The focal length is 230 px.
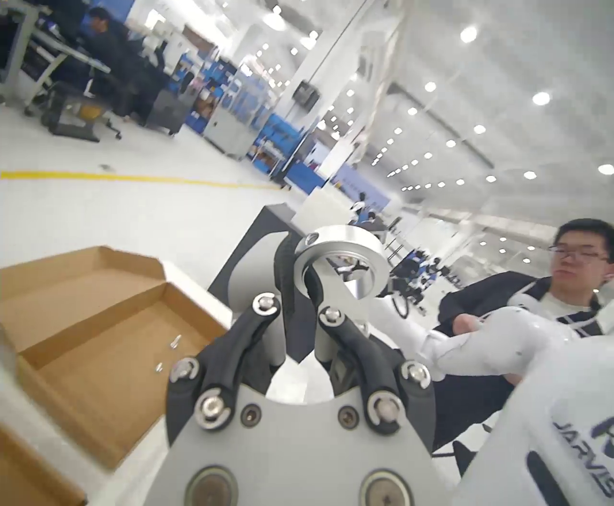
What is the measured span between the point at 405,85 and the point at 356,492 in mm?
7416

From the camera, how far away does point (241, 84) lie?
206.40 inches

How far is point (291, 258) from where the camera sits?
0.388 feet

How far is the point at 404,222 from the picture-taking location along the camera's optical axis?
22.357 feet

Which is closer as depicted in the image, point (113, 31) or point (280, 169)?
point (113, 31)

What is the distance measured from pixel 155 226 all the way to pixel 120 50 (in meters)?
2.272

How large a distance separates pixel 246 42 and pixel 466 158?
6667mm

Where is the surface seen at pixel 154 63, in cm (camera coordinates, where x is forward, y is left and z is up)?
(309.8, 209.9, 278.6)

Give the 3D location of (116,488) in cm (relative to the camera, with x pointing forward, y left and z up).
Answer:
(29.3, 26.7, -34.0)

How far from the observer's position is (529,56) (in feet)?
9.587

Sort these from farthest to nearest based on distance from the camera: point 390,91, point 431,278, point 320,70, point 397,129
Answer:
point 397,129 → point 390,91 → point 431,278 → point 320,70

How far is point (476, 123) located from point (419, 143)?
1.743 meters

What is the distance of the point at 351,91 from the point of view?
6208mm

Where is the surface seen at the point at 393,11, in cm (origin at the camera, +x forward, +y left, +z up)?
(383.3, -172.5, 448.6)

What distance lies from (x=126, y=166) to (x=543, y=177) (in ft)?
24.972

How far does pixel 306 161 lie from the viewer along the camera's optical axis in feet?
22.528

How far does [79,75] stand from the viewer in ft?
7.182

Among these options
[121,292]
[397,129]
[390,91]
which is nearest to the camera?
[121,292]

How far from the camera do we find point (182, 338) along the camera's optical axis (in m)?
0.554

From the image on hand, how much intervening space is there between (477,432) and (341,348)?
11.846ft

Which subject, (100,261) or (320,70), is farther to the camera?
(320,70)

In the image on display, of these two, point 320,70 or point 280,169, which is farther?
point 280,169

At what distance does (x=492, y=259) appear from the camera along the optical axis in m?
6.380
